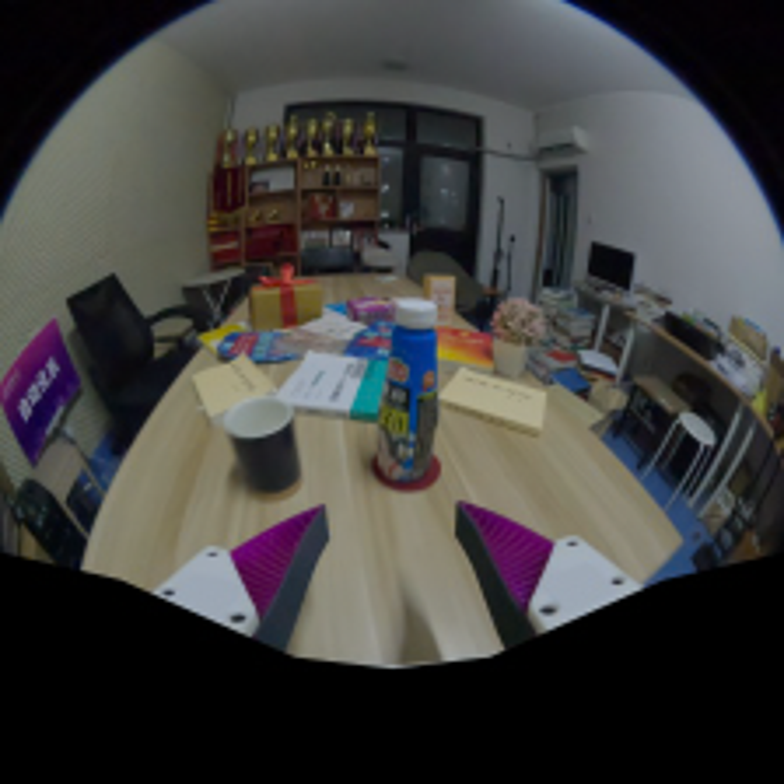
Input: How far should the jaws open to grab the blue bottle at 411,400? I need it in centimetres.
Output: 5.2 cm wide.
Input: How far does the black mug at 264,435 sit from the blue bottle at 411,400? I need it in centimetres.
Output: It comes to 15.7 cm.
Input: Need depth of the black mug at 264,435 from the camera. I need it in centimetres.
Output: Roughly 28.7 cm from the viewpoint.
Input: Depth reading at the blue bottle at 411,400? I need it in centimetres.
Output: Maybe 32.4 cm.
